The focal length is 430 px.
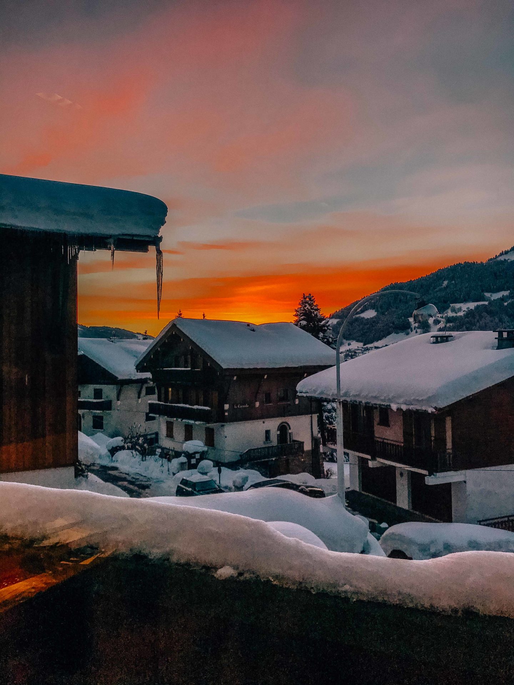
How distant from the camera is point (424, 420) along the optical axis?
16547mm

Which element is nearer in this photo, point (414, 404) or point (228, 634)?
point (228, 634)

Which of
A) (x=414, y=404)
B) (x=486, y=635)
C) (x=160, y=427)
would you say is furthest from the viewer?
(x=160, y=427)

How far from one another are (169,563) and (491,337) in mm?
18510

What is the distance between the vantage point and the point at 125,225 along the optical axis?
928cm

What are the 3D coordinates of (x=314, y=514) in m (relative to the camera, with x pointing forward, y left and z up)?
(5.83, -0.77, -2.31)

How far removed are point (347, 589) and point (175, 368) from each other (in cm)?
2828

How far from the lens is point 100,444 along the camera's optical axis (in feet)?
109

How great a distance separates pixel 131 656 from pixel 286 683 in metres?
0.79

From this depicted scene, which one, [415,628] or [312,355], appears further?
[312,355]

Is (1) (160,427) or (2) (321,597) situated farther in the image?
(1) (160,427)

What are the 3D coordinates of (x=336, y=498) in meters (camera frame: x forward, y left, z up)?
(7.01, -1.28, -2.52)

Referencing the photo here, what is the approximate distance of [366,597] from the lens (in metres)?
2.24

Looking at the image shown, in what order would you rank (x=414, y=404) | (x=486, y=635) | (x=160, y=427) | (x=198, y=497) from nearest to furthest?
(x=486, y=635)
(x=198, y=497)
(x=414, y=404)
(x=160, y=427)

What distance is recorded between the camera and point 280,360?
28250 millimetres

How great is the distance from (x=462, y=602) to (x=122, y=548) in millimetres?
1917

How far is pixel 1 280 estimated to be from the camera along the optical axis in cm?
898

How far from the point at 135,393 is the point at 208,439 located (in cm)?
1129

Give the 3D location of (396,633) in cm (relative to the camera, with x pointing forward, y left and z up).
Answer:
(210, -67, -141)

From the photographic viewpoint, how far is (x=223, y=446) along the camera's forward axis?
26250 mm

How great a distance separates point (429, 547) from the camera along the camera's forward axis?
11.7 meters

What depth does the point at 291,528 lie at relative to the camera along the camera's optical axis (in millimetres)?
4086

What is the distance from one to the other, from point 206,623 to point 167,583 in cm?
33
